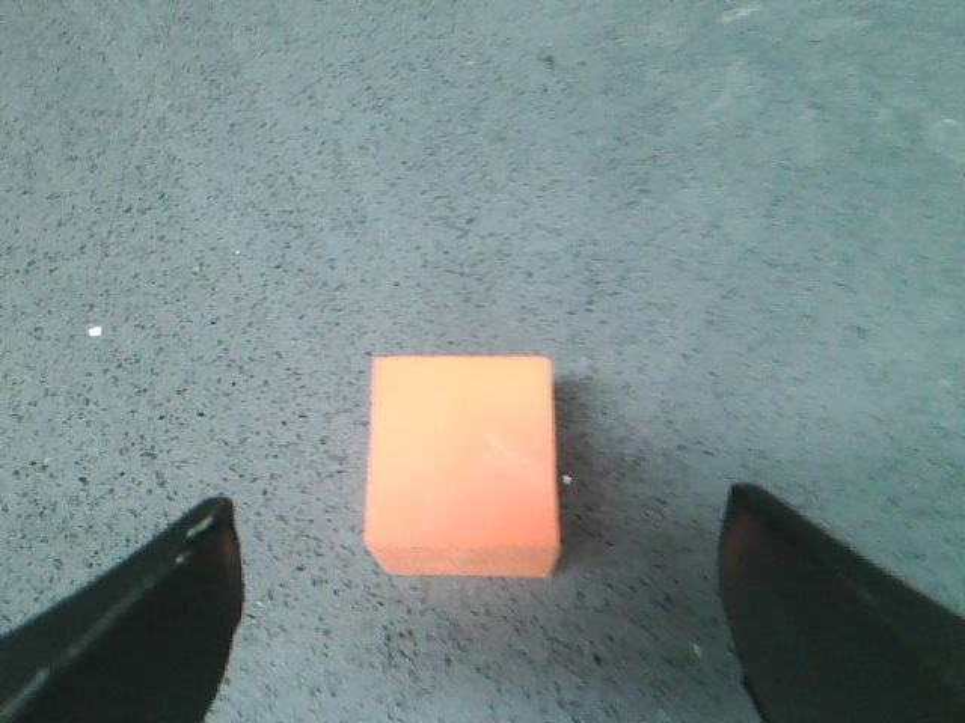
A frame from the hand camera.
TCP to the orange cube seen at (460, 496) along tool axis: 10 centimetres
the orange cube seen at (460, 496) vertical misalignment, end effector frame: Down by 5 centimetres
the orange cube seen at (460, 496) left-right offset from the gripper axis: Left by 1 centimetre
